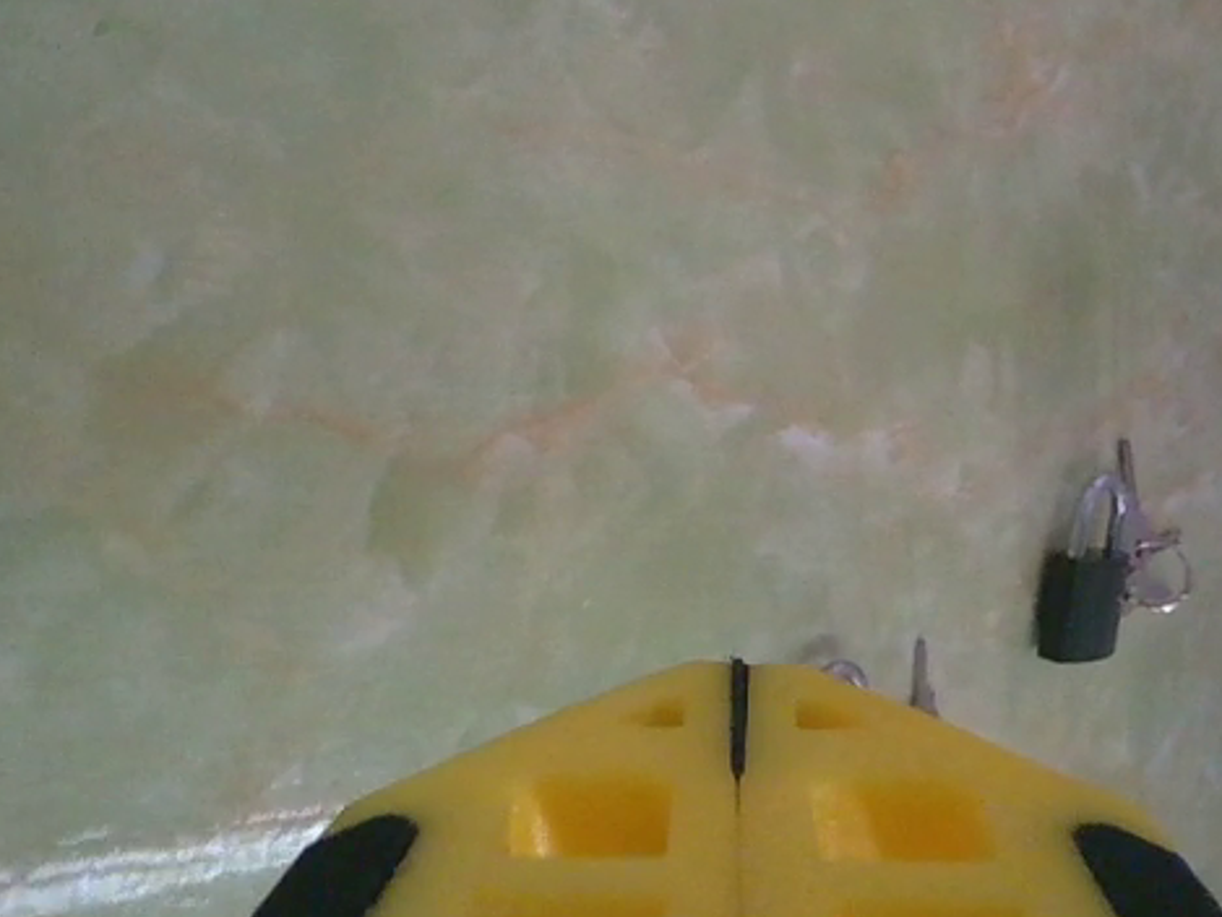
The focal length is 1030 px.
Could you estimate how far the small dark padlock is from the camera? Measure in centimeters.
=> I'd say 27cm.
